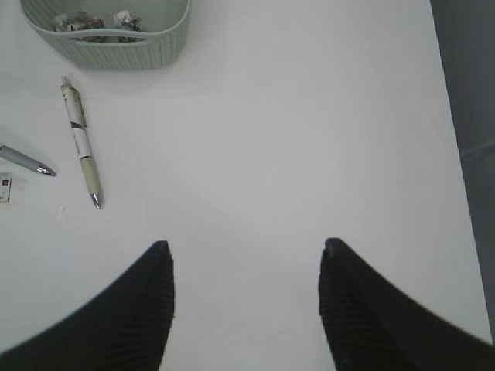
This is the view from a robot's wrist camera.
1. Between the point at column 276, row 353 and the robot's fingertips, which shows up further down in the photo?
the point at column 276, row 353
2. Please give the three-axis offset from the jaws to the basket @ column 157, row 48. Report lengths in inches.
left: 3.2, then up: 1.1, then forward: 11.5
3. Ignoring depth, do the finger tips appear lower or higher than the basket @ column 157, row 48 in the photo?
lower
